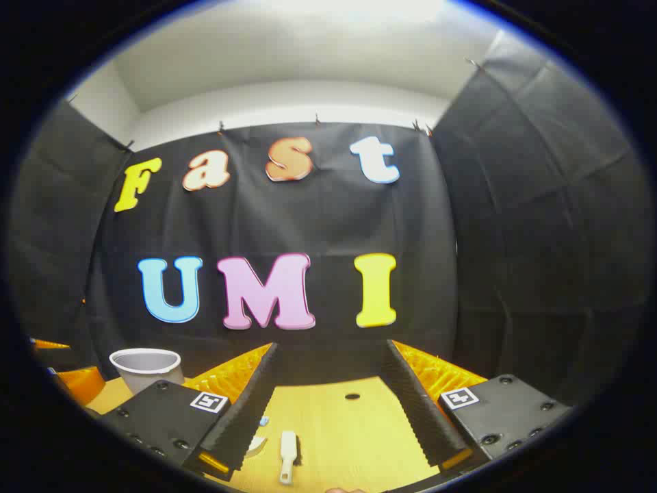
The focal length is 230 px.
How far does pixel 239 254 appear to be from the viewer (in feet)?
1.947

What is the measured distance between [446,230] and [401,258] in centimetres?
18.7

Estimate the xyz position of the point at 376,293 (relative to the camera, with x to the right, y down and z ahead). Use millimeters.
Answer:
(140, 155, 617)

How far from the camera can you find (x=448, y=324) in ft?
2.001

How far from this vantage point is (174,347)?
508 millimetres

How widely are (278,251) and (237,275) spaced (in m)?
0.143

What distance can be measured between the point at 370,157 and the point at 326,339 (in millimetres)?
674

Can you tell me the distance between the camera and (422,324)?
24.28 inches

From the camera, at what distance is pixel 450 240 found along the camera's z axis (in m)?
0.629

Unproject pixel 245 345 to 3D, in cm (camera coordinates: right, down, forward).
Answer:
(-24.7, 33.1, 55.6)

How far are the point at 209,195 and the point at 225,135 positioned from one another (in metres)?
0.269

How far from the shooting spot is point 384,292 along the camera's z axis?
2.032 ft

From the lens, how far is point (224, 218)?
59.8 cm

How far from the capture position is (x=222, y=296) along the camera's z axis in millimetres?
578

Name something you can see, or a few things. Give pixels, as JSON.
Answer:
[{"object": "broom", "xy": [287, 456]}]
